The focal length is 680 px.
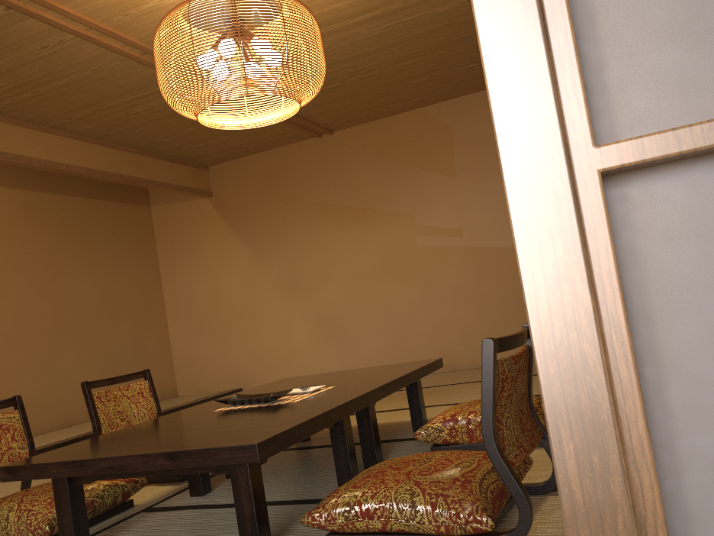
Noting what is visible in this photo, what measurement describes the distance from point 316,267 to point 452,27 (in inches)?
116

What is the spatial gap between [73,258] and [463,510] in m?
5.55

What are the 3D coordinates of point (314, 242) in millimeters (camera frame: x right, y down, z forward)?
(-430, -259, 6857)

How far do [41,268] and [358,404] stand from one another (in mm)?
4533

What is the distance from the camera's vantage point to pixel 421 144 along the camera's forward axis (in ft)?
21.1

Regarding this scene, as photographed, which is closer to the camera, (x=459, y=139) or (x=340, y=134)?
(x=459, y=139)

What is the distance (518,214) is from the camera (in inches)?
10.2

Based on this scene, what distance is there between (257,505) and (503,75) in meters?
1.93

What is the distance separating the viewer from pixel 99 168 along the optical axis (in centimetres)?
577

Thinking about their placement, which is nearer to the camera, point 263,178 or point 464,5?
point 464,5

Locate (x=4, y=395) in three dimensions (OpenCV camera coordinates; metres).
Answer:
(-2.86, 1.03, 5.47)

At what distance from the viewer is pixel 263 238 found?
7.08 metres

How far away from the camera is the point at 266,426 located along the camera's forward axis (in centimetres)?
215

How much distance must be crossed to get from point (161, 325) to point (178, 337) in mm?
227

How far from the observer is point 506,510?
202 cm

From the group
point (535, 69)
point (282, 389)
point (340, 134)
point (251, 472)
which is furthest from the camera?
point (340, 134)

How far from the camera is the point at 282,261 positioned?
6.99m

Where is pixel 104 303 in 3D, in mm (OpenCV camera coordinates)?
(-2507, 352, 6681)

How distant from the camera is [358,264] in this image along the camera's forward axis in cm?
668

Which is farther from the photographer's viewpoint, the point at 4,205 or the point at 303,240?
the point at 303,240

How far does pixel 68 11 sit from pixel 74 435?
3.18 meters

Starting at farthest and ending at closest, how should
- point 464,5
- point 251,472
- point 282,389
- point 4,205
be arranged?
1. point 4,205
2. point 464,5
3. point 282,389
4. point 251,472

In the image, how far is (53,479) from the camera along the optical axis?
2.27 meters
